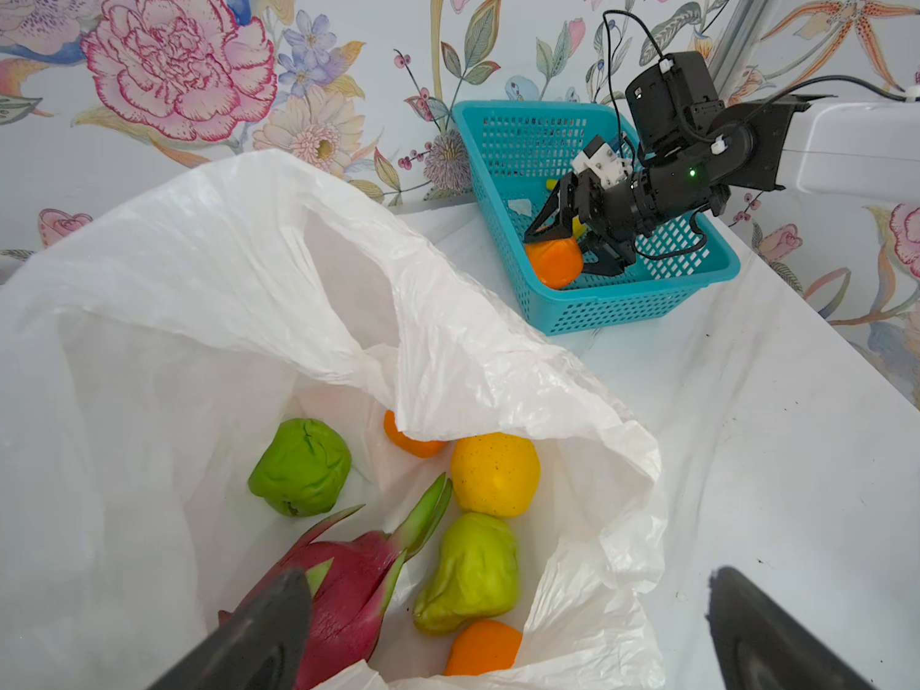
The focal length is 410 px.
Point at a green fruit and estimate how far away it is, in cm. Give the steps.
Position in the image: (301, 472)
Edges: (268, 447), (340, 490)
Span in pixels = √((340 − 268)² + (490 − 447)²) = 84 px
Physical span ≈ 6.1 cm
Depth = focal length × physical span / span in pixels = 410 × 6.1 / 84 = 29.8 cm
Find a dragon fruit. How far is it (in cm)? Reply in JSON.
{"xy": [354, 569], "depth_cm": 27.4}
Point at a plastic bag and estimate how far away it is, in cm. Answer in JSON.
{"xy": [247, 303], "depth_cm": 15.3}
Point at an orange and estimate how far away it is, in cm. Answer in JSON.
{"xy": [485, 646], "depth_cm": 27.0}
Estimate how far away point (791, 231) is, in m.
0.69
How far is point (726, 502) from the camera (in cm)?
42.0
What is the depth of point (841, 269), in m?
0.64
